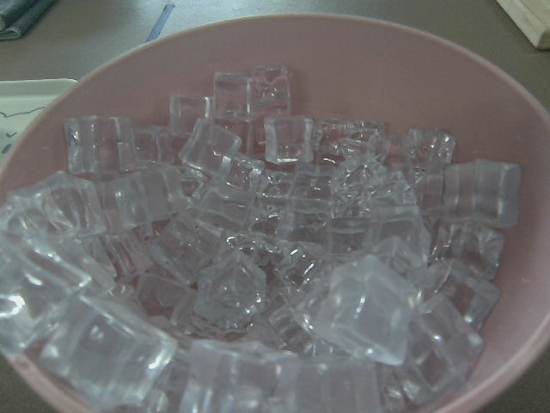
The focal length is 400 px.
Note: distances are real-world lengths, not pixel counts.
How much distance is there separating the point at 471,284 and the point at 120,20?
448 mm

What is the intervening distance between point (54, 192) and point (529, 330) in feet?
0.519

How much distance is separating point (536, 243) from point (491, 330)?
0.034 meters

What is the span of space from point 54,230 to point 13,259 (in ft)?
0.096

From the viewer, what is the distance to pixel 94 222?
0.159m

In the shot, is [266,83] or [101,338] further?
[266,83]

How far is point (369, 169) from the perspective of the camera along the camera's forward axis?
190 mm

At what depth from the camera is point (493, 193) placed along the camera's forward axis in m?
0.151

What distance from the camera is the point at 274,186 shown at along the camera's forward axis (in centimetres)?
19.7

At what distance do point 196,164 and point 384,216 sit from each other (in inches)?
3.77

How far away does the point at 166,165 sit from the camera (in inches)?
7.47

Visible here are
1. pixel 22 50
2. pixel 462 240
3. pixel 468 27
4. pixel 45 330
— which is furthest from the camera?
pixel 22 50

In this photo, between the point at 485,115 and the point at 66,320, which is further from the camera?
the point at 485,115

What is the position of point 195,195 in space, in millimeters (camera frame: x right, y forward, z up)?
(-38, 190, 6)

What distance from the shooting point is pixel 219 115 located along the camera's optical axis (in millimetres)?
214

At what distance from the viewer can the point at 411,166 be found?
7.35 inches

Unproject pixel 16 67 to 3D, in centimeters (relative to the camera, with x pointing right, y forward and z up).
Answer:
(-25.5, 39.1, 13.9)

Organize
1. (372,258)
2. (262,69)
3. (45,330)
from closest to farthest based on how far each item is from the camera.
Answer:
(45,330) < (372,258) < (262,69)

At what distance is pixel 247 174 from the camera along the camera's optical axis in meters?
0.201

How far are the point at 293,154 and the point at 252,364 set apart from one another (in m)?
0.126

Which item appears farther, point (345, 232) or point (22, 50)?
point (22, 50)

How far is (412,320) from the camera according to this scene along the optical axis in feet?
0.402

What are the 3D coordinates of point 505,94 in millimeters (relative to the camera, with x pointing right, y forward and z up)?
(91, 158, 45)
